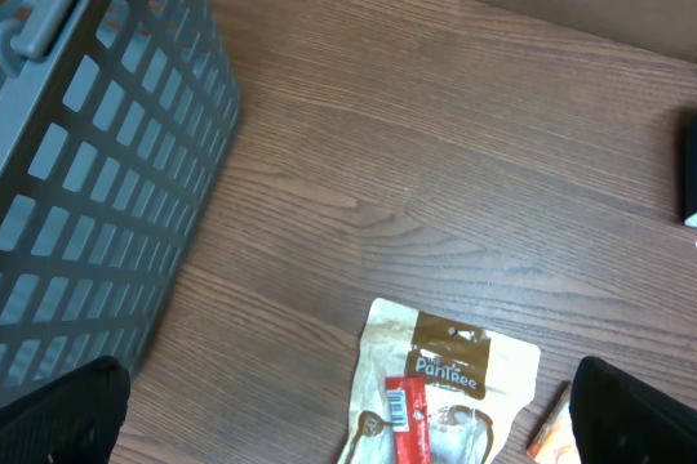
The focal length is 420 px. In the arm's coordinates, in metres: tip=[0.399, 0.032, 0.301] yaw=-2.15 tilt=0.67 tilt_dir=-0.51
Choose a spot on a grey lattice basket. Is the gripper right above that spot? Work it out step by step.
Grey lattice basket: at (63, 223)
Going straight down, the gripper lands at: (358, 336)
Offset right in the image: about -0.150 m
Offset up in the image: about 0.062 m
Image right, in the arm's axes = (cos(yaw), sin(yaw)) = (cos(-2.15), sin(-2.15)) = (-0.547, -0.837)
Image up, in the arm's axes = (-sin(yaw), cos(yaw)) = (0.837, -0.547)
Move = offset right * image right + offset up * image up = -0.150 * (-0.547, -0.837) + 0.062 * (0.837, -0.547) = (0.134, 0.092) m
New position = tip + move = (0.399, 0.032) + (0.134, 0.092) = (0.533, 0.124) m
Length of the move = sqrt(0.134^2 + 0.092^2) = 0.163 m
Lined up (within 0.02 m)? 0.163 >= 0.02, so no
